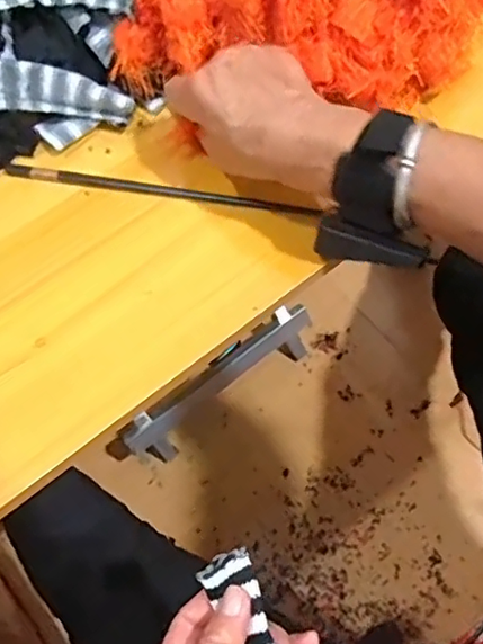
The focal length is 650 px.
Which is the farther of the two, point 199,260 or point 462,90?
point 462,90

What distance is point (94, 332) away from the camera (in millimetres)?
428

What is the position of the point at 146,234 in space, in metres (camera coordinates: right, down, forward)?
(-0.063, -0.059, 0.445)

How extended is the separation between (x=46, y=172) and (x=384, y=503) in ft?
1.91

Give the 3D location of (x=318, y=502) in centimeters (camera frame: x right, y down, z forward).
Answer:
(9.8, 23.1, 82.7)

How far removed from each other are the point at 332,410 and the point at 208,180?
49.4cm

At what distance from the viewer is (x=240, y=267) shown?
1.422 feet

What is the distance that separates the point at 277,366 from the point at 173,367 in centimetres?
48.8

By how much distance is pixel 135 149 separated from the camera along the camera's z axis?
0.47m

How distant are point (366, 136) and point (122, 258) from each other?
7.18 inches

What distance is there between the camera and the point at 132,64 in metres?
0.46

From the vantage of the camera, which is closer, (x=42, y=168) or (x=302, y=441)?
(x=42, y=168)

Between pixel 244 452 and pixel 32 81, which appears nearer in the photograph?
pixel 32 81

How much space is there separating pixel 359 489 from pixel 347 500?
22 millimetres

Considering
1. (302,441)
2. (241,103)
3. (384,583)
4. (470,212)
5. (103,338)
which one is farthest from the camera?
(302,441)

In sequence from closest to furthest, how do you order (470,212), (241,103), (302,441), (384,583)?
1. (470,212)
2. (241,103)
3. (384,583)
4. (302,441)

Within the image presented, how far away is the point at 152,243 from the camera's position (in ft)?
1.45

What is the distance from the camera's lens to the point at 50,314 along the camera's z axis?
0.43m

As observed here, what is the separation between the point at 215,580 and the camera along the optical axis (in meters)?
0.36

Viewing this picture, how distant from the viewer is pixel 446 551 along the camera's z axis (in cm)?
79.0

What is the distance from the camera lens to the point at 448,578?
77.5 cm

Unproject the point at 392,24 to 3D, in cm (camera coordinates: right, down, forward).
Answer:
(9.5, -18.8, 40.8)

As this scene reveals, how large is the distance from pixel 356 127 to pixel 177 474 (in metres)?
0.60
